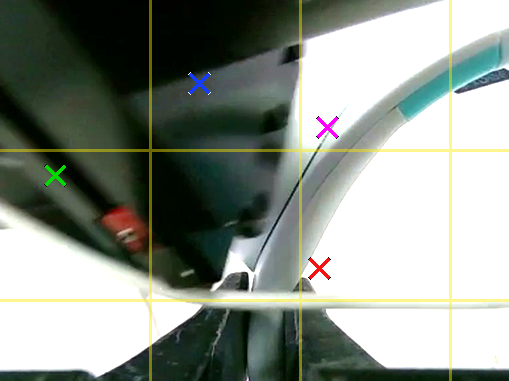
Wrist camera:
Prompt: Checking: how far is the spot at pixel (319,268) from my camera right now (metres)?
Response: About 0.510 meters

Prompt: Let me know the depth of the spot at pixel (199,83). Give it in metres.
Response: About 0.063 meters

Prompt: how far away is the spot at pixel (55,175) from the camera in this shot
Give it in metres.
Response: About 0.068 meters

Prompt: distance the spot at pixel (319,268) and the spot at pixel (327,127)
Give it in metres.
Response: About 0.396 meters

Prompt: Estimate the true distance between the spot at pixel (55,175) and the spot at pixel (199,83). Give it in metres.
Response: About 0.022 meters

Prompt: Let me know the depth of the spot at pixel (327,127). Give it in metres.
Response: About 0.128 meters

